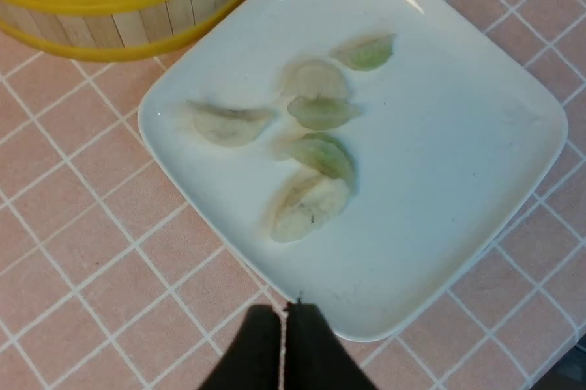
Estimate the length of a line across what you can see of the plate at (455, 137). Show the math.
Physical size: about 23.8 cm
Edge pixels: (219, 25), (482, 249)
Size in pixels = sqrt((482 - 219)^2 + (249 - 25)^2) = 345 px
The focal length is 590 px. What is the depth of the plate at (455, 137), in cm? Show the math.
Distance = focal length * physical size / size in pixels = 590 * 23.8 / 345 = 40.7 cm
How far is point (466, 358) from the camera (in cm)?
37.9
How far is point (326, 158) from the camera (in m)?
0.391
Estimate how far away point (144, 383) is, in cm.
36.6
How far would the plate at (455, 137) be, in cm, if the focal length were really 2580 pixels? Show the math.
Distance = focal length * physical size / size in pixels = 2580 * 23.8 / 345 = 178.0 cm
